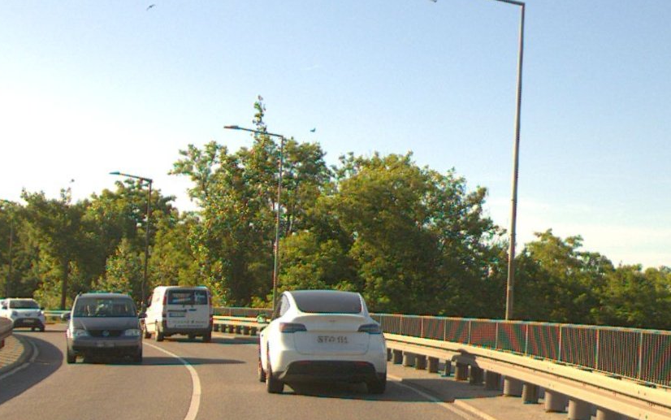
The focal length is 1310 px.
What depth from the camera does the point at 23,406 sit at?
1886cm

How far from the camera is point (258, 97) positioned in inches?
2670

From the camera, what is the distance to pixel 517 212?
105 ft

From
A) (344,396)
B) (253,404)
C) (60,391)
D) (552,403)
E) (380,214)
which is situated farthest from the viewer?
(380,214)

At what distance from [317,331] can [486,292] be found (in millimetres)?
52240

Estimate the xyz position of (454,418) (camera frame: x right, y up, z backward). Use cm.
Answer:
(150, -252, -1644)

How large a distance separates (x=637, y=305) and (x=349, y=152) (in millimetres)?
17337

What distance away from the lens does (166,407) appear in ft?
60.3

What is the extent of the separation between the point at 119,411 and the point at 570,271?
206 ft

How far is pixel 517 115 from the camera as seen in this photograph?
31.9 m

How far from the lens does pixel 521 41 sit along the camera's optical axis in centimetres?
3202

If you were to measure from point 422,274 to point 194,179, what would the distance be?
1590cm

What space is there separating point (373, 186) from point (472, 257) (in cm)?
557

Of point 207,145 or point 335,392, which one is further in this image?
point 207,145

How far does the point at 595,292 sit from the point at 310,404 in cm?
5183

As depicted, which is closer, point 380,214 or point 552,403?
point 552,403

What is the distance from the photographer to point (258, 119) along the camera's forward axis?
68074 mm

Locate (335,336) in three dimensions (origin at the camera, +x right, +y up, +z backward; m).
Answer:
(-0.01, -1.84, -20.10)

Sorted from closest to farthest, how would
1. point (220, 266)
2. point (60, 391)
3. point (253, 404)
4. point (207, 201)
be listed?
point (253, 404)
point (60, 391)
point (220, 266)
point (207, 201)

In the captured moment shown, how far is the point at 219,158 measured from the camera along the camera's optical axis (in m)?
72.3

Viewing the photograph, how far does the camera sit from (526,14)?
106ft

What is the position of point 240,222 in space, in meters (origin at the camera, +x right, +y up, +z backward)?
(-4.68, -0.64, -66.23)

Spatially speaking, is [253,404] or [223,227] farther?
[223,227]
